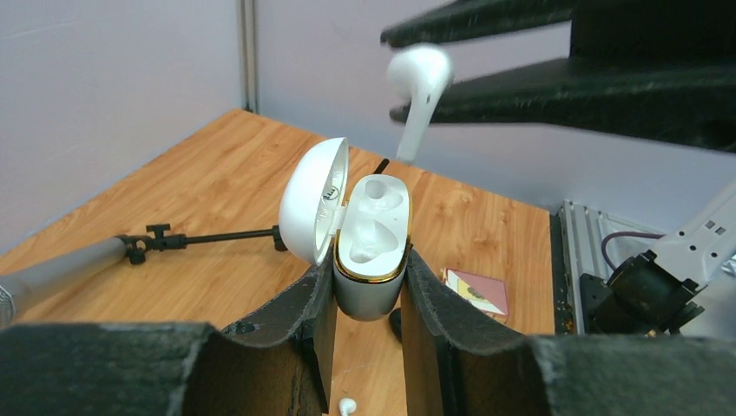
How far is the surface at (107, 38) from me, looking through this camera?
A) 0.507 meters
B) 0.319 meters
A)
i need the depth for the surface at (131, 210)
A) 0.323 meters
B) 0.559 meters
B)
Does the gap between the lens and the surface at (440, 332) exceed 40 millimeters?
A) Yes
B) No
A)
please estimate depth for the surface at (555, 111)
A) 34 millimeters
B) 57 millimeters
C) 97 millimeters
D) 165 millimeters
C)
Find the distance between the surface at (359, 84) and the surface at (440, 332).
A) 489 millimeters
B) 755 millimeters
B)
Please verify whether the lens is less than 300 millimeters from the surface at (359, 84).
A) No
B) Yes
A)
